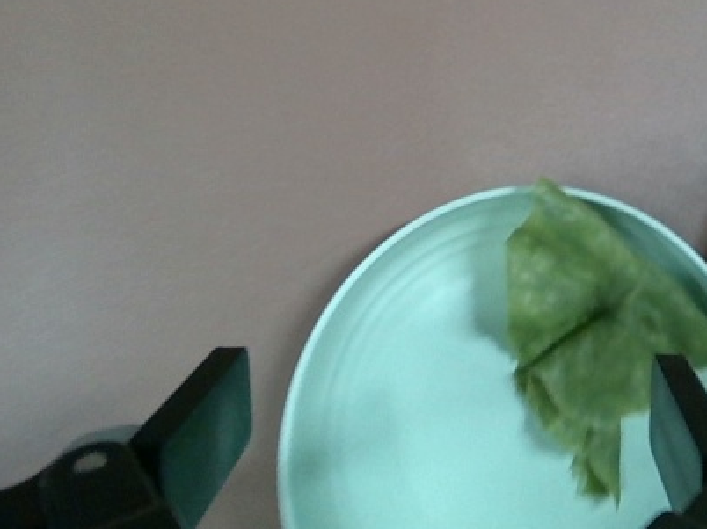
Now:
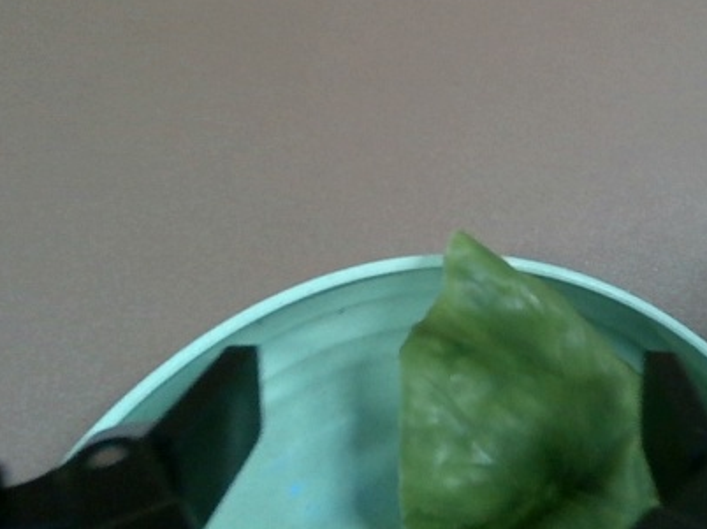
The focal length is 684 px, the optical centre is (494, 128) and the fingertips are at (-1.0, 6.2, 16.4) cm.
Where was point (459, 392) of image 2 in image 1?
[537, 264]
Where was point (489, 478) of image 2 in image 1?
[553, 309]
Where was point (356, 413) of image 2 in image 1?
[473, 272]
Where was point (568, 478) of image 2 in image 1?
[595, 310]
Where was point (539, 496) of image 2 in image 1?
[578, 319]
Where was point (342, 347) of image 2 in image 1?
[463, 236]
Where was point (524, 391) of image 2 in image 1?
[573, 263]
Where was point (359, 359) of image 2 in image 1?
[474, 243]
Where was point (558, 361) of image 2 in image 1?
[593, 248]
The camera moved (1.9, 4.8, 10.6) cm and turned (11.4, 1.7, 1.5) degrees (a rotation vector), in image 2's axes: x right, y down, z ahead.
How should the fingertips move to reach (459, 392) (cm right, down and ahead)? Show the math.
In image 1: (537, 264)
Lens distortion: small
With the camera's turn undone = (537, 264) rotated by (-11.4, -1.7, -1.5) degrees = (524, 412)
Shift in x = 524 − 459 = 65 px
Pixels from centre = 524 − 494 = 30 px
Depth = (focal length × move right − pixels from centre × move ahead) ÷ shift = (684 × 1.9 − 30 × 10.6) ÷ 65 = (1299.6 − 318) ÷ 65 = 981.6 ÷ 65 = 15.1 cm
Right of the camera = (x − centre x) × depth ÷ focal length = (459 − 494) × 15.1 ÷ 684 = -0.8 cm
Down from the camera = (y − centre y) × depth ÷ focal length = (392 − 128) × 15.1 ÷ 684 = 5.8 cm
Offset = (right, down, depth) − fingertips = (-0.8, 5.8, 15.1) − (-1.0, 6.2, 16.4) = (0.2, -0.4, -1.3) cm
Would the fingertips close on that exact spot? yes
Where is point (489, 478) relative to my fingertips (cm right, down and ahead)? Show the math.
In image 1: (553, 309)
Lens distortion: small
With the camera's turn undone = (553, 309) rotated by (-11.4, -1.7, -1.5) degrees = (543, 463)
Shift in x = 543 − 489 = 54 px
Pixels from centre = 543 − 494 = 49 px
Depth = (focal length × move right − pixels from centre × move ahead) ÷ shift = (684 × 1.9 − 49 × 10.6) ÷ 54 = (1299.6 − 519.4) ÷ 54 = 780.2 ÷ 54 = 14.4 cm
Right of the camera = (x − centre x) × depth ÷ focal length = (489 − 494) × 14.4 ÷ 684 = -0.1 cm
Down from the camera = (y − centre y) × depth ÷ focal length = (478 − 128) × 14.4 ÷ 684 = 7.4 cm
Offset = (right, down, depth) − fingertips = (-0.1, 7.4, 14.4) − (-1.0, 6.2, 16.4) = (0.9, 1.2, -2.0) cm
Would the fingertips close on that exact spot? maybe
